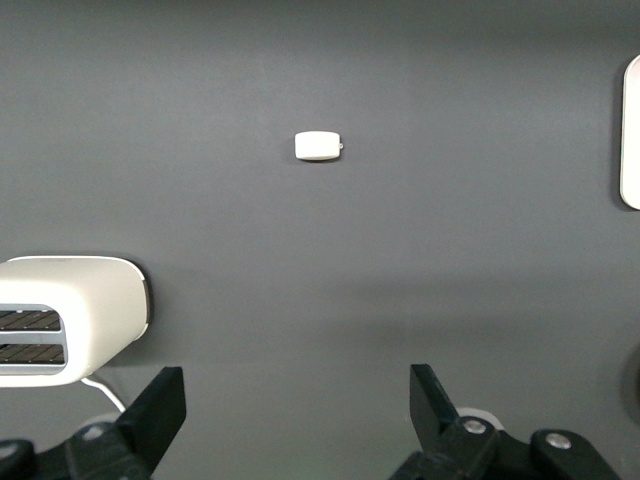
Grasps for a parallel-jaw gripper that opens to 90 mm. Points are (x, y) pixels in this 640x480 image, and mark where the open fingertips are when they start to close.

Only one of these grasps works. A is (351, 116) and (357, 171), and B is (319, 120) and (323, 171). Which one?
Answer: B

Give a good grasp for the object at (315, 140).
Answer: [[318, 125], [318, 166]]

